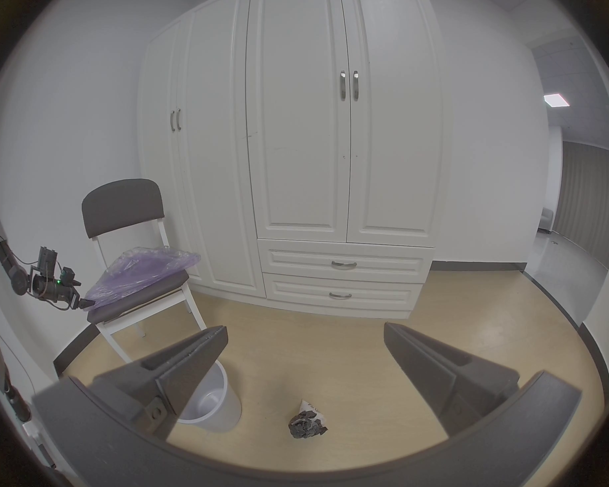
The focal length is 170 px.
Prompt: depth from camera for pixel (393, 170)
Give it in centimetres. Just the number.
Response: 55.9

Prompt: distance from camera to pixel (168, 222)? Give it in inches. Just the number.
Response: 33.8

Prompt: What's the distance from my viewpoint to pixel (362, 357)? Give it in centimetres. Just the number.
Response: 65.5

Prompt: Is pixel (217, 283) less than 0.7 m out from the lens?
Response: no

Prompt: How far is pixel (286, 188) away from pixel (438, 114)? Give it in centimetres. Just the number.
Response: 64.9

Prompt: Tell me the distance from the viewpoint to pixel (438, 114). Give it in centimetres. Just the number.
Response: 43.2

